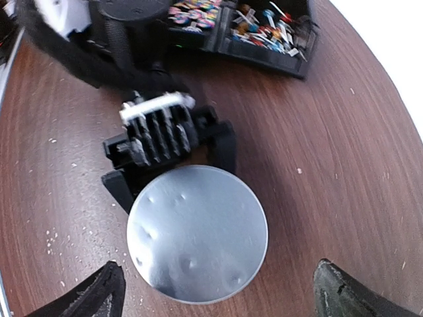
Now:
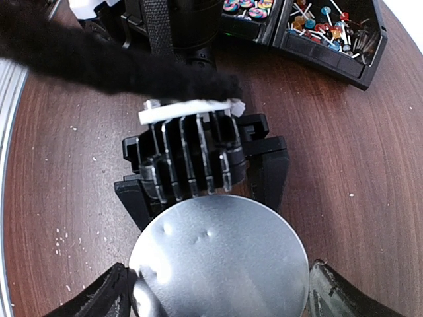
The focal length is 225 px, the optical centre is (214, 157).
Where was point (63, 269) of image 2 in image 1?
[56, 266]
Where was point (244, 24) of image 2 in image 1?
[191, 35]
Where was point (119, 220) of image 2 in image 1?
[101, 214]
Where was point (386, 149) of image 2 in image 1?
[330, 129]
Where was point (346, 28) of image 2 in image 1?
[287, 27]
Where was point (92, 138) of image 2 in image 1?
[71, 147]
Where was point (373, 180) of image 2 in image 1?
[318, 156]
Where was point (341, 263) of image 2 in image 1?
[298, 229]
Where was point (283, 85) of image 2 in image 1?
[230, 84]
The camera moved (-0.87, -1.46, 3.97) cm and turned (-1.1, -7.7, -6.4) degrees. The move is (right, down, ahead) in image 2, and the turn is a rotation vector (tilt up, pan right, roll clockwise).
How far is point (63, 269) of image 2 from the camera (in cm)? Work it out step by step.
Match in image 1: (56, 266)
Lens distortion: too large to triangulate
Estimated depth: about 17.6 cm
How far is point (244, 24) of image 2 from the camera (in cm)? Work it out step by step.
Match in image 1: (191, 35)
Lens distortion: too large to triangulate
Estimated depth: about 21.0 cm
